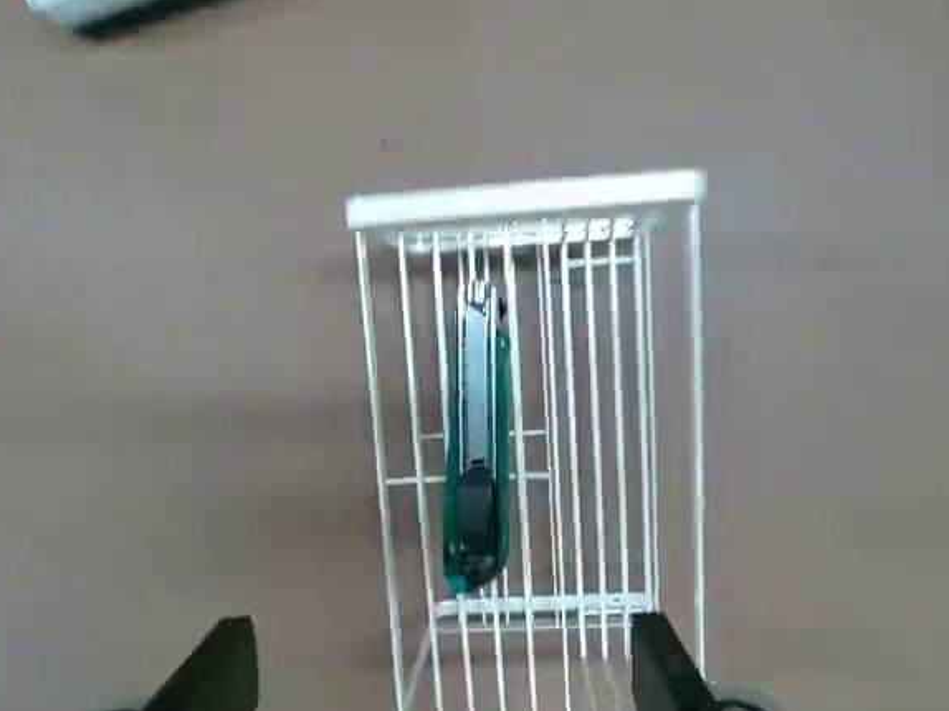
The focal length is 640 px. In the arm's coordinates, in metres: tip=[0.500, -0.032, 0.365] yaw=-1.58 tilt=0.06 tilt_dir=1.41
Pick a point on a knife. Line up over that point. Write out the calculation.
Knife: pixel (475, 448)
Spot straight below the gripper: (496, 441)
Gap right in the image ≈ -0.013 m
Gap up in the image ≈ -0.004 m
Image right, in the arm's axes = (cos(yaw), sin(yaw)) = (cos(-1.58), sin(-1.58)) = (-0.009, -1.000)
Image up, in the arm's axes = (-sin(yaw), cos(yaw)) = (1.000, -0.009)
Move = gap right × image right + gap up × image up = -0.013 × (-0.009, -1.000) + (-0.004) × (1.000, -0.009) = (-0.004, 0.013) m
Target = tip + move = (0.500, -0.032) + (-0.004, 0.013) = (0.496, -0.019) m
Distance to move = √((-0.004)² + 0.013²) = 0.014 m
Lined up before the move (within 0.02 m)? 0.014 < 0.02, so yes
